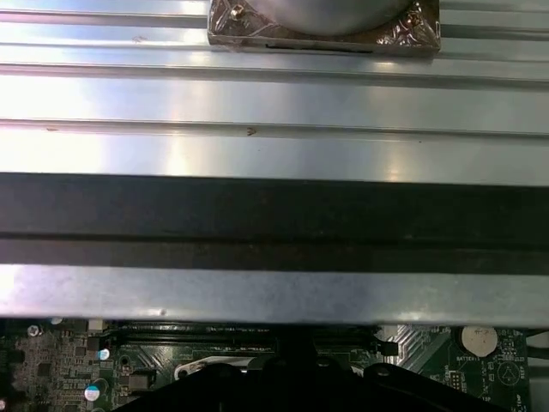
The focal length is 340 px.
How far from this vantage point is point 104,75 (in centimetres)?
23.2

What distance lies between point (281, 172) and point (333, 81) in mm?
74

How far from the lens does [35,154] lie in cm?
22.4

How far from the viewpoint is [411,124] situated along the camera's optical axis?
9.17 inches

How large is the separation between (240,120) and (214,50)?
0.177ft

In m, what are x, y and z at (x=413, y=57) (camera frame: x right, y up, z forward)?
(0.100, 0.107, 0.238)

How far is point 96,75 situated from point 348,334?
233mm

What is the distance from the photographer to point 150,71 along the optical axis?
0.765ft

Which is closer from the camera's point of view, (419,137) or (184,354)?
(184,354)

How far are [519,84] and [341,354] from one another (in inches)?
8.87

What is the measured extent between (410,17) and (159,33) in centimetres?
17.5

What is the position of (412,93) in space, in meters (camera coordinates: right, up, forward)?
(0.098, 0.081, 0.236)

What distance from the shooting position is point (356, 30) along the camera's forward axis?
0.23m

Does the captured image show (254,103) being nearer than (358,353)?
No

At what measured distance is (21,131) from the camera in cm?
22.6

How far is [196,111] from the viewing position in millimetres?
231

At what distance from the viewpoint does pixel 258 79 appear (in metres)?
0.23

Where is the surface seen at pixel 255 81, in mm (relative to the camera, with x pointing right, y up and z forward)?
(-12, 89, 235)

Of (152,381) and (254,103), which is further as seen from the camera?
(254,103)

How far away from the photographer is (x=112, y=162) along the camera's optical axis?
0.743 feet

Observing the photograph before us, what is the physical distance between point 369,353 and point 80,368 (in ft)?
0.51
